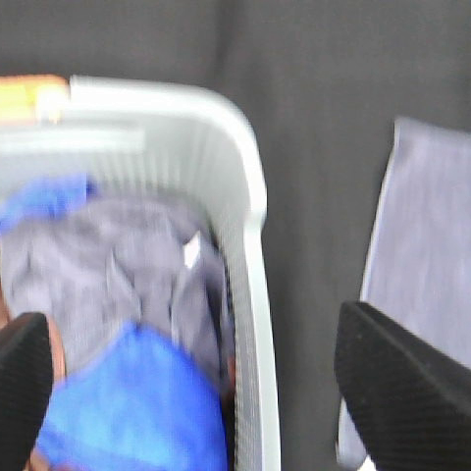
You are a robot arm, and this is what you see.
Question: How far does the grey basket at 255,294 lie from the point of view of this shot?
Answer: 31.4 cm.

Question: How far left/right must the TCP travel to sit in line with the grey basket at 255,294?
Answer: 4.6 cm right.

